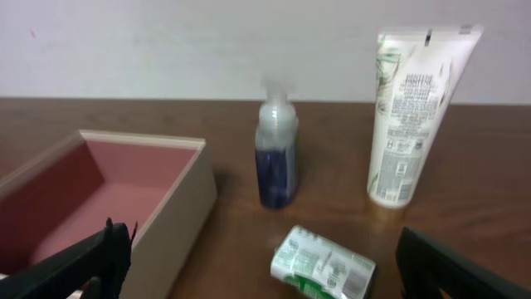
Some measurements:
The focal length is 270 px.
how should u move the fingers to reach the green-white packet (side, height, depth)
Right: 46 millimetres, down: 127 millimetres, forward: 106 millimetres
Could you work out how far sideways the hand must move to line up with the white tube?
Right: 134 millimetres
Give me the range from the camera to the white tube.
225 millimetres
